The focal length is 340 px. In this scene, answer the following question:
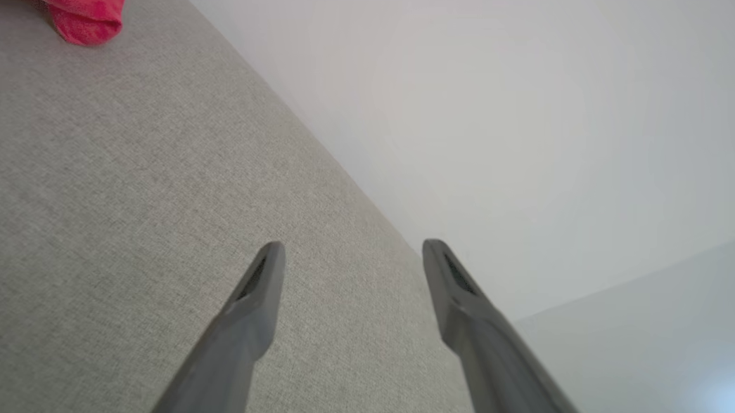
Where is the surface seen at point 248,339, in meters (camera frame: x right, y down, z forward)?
(-0.026, 0.029, 0.073)

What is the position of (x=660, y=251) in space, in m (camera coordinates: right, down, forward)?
(0.598, 0.092, 0.697)

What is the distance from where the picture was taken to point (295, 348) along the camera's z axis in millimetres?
228

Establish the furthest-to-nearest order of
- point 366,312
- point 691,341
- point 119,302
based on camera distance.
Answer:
point 691,341 > point 366,312 > point 119,302

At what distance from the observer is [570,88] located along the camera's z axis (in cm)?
54.2

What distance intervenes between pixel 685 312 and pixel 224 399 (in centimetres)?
117.8

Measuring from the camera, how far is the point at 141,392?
150 mm

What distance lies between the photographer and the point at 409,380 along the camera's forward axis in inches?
12.30

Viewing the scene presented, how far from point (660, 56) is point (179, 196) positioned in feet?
2.162

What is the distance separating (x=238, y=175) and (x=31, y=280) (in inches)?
5.91

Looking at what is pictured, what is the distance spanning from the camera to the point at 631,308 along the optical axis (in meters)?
0.864

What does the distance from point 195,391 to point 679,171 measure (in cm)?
80.1

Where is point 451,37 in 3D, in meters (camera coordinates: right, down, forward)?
(0.122, -0.246, 0.514)

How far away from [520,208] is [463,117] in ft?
0.725

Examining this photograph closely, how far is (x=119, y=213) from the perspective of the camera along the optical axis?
7.14 inches

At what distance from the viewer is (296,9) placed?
50.4 centimetres

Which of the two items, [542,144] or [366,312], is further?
[542,144]

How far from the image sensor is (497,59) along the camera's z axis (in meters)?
0.526

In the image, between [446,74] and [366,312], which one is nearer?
[366,312]

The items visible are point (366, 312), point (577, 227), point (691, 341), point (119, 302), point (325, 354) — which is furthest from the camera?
point (691, 341)

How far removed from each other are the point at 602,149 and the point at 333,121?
18.13 inches

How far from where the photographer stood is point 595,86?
53.7 cm

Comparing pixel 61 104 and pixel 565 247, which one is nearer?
pixel 61 104
